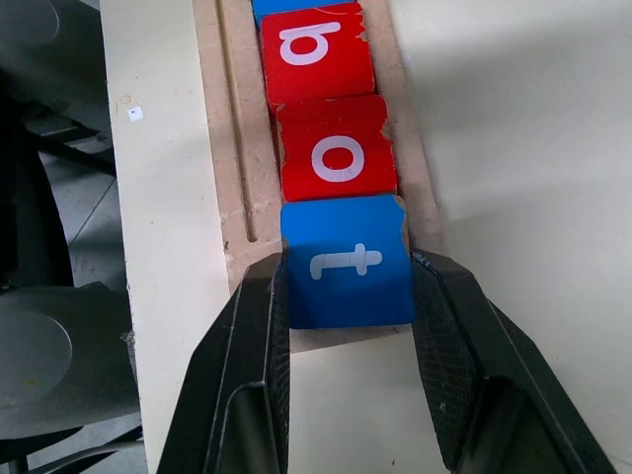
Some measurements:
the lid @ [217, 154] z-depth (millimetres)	no lid in view
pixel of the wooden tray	[234, 187]
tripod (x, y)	tripod not found
